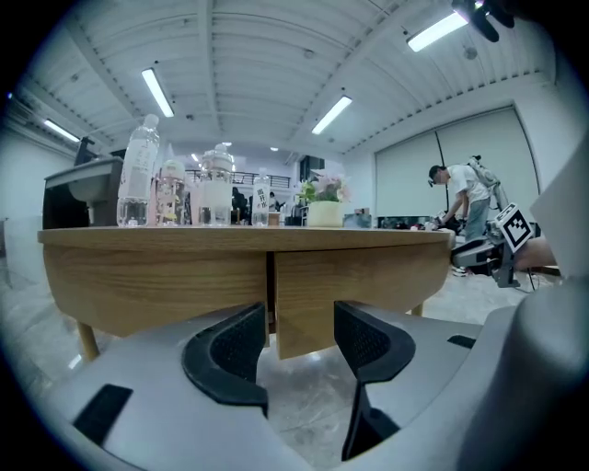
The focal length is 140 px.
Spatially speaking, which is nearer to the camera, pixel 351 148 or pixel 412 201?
pixel 412 201

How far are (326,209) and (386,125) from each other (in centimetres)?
378.2

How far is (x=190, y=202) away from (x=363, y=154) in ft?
14.228

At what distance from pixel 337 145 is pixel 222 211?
14.663 ft

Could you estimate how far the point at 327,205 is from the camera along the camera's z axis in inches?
15.19

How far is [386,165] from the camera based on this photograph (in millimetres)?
2970

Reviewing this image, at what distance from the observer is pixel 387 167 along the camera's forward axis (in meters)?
2.962

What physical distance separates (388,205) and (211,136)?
15.791 ft

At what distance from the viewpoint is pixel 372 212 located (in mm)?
3396

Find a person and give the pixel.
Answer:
(465, 198)

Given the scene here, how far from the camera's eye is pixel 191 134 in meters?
2.569

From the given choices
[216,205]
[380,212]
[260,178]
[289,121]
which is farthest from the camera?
[380,212]

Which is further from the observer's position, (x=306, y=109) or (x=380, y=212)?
(x=380, y=212)

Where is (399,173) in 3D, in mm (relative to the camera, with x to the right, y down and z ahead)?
(2431, -1435, 2698)

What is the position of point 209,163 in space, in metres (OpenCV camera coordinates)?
(-0.185, -0.150, 0.247)

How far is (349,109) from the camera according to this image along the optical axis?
218.9 centimetres

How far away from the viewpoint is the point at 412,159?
2344 mm

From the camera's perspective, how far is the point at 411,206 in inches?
99.35
